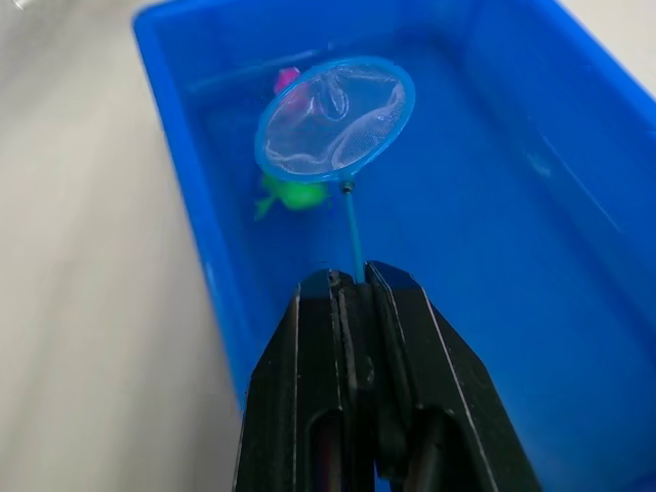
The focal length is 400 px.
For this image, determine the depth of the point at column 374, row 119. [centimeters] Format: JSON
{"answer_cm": 17.6}
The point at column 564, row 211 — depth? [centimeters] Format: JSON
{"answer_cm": 19.6}
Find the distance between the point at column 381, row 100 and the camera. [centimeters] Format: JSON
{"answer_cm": 17.8}
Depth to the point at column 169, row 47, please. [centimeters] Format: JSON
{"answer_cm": 21.1}
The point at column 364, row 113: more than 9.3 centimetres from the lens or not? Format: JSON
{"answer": true}
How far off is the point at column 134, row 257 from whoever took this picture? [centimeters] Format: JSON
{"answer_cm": 20.4}
